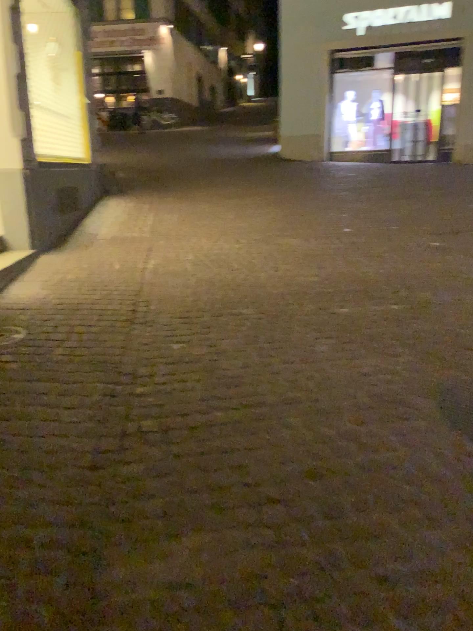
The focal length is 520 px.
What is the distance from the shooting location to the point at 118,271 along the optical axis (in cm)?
455

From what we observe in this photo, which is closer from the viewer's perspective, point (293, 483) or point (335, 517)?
point (335, 517)

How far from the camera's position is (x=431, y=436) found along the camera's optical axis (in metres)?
2.26

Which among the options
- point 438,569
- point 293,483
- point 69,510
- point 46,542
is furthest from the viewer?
point 293,483

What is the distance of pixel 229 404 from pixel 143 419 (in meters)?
0.42

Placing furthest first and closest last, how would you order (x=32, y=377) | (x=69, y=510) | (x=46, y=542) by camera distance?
1. (x=32, y=377)
2. (x=69, y=510)
3. (x=46, y=542)

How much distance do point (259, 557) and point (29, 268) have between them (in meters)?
3.64

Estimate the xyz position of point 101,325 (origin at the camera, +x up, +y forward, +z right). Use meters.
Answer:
(-0.11, 3.44, -0.89)

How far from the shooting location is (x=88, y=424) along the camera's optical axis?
239cm

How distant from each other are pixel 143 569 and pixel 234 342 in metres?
1.71

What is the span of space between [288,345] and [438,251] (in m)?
2.57

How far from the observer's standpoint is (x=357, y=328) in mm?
3373

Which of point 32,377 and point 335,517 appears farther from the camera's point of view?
point 32,377

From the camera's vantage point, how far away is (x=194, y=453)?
2189 millimetres

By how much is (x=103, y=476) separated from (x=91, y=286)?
237cm

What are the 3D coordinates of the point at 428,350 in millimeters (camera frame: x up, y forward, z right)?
(-243, 3059, 1132)

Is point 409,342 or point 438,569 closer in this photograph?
point 438,569

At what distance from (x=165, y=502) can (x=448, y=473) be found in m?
1.09

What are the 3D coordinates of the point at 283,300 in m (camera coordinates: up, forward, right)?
(0.06, 3.86, 0.35)

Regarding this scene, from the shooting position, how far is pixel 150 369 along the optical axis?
2900 millimetres

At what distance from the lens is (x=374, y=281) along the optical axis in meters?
4.23

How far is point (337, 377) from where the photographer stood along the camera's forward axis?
2.77 metres

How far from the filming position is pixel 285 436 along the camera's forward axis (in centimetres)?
229
